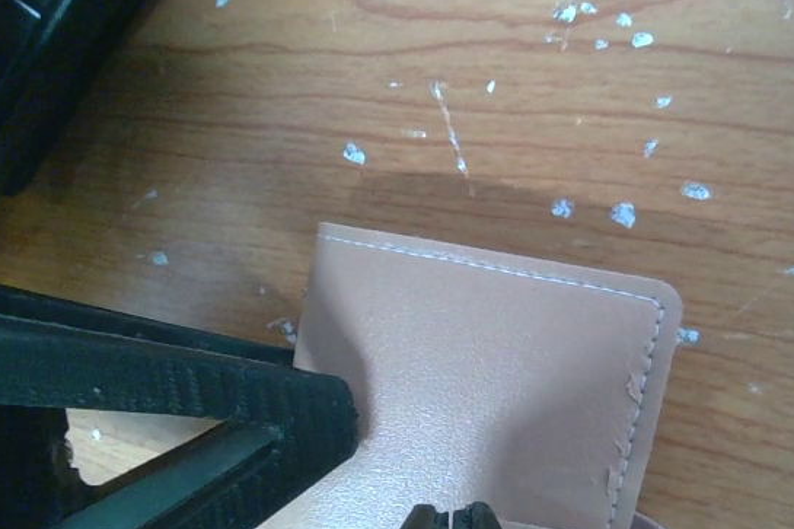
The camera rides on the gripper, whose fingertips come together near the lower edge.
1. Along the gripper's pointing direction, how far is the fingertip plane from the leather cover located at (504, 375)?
about 1.9 centimetres
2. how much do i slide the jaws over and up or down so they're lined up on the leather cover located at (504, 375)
right by 0.9 centimetres and up by 1.8 centimetres
